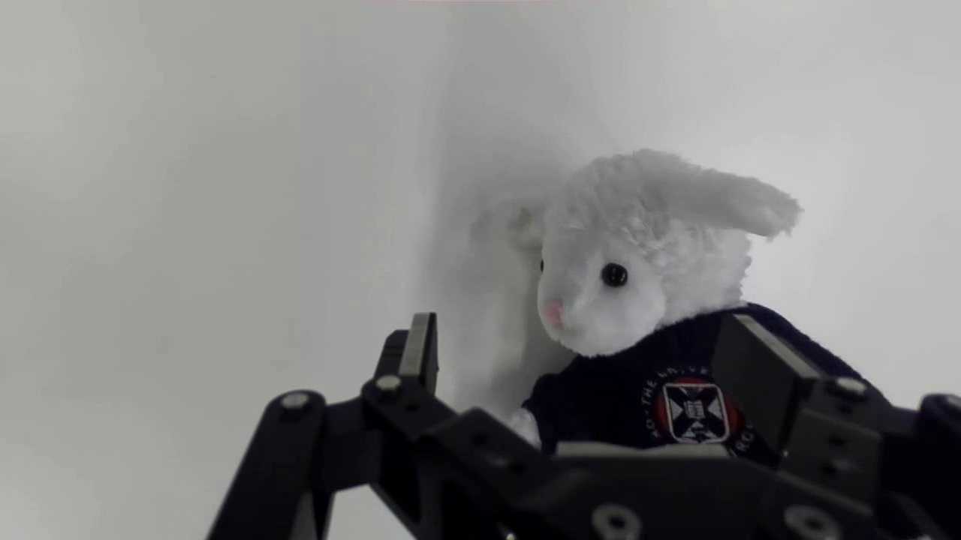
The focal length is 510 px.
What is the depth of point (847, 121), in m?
0.353
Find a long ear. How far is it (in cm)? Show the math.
Position in the image: (718, 199)
Endpoints: (631, 174), (796, 221)
Size in pixels = sqrt((796 - 631)^2 + (221 - 174)^2) = 172 px
Actual size: about 7.4 cm
Depth = focal length * actual size / size in pixels = 510 * 7.4 / 172 = 21.9 cm
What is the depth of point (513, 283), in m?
0.342
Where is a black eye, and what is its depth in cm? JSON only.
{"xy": [616, 272], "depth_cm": 24.8}
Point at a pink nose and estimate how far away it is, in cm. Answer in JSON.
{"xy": [552, 306], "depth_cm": 25.7}
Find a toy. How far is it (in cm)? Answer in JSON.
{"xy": [639, 229], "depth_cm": 24.1}
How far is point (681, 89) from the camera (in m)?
0.340
